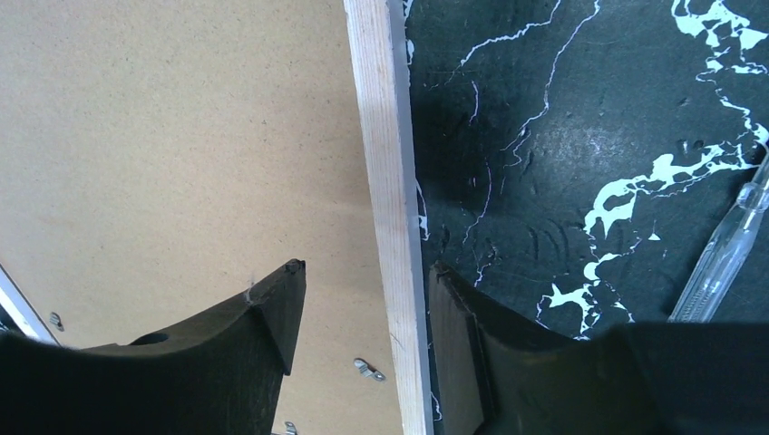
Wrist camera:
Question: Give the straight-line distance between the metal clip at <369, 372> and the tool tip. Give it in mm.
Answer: My estimate: 113 mm.

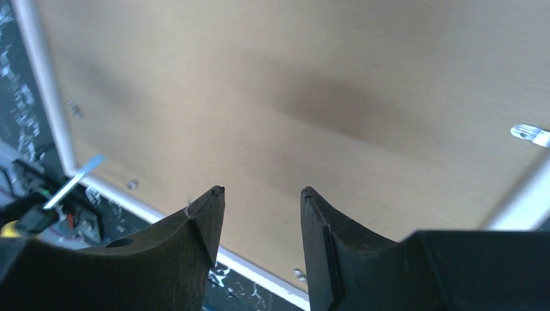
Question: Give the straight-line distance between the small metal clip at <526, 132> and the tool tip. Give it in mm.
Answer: My estimate: 140 mm.

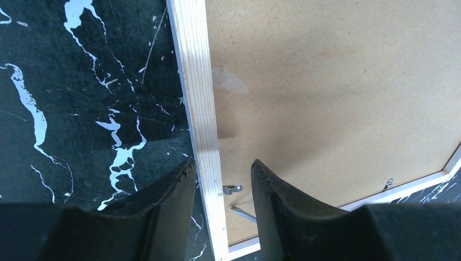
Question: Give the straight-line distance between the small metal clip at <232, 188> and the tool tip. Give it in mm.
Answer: My estimate: 54 mm.

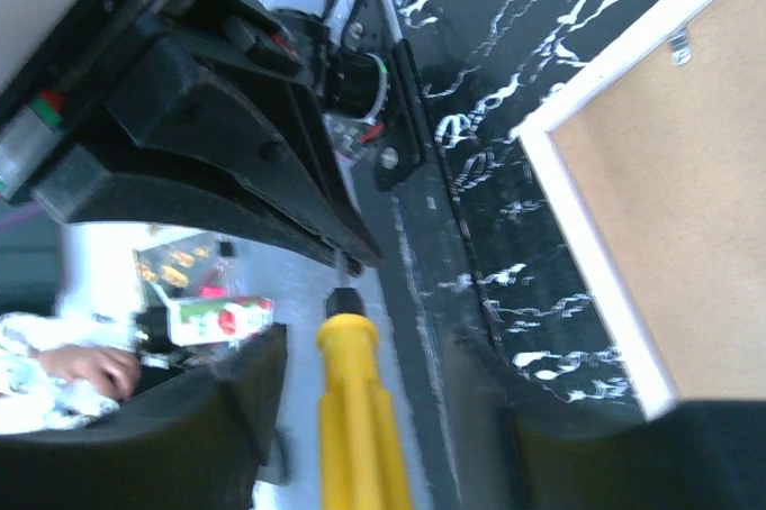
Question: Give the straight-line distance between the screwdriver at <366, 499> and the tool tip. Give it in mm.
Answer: My estimate: 55 mm.

